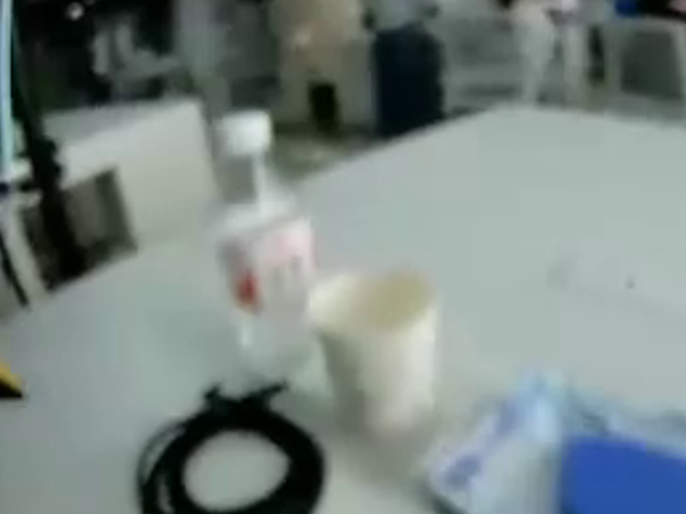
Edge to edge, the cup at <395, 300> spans 57 mm.
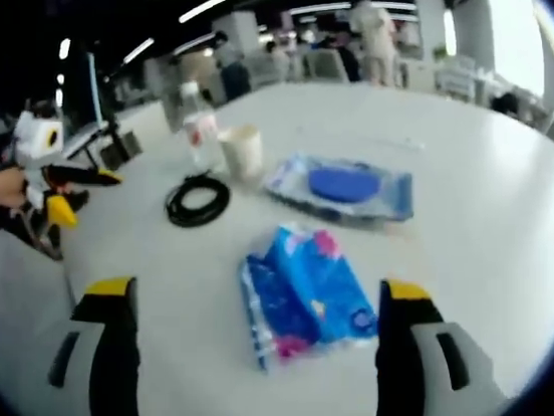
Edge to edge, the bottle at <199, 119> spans 58 mm.
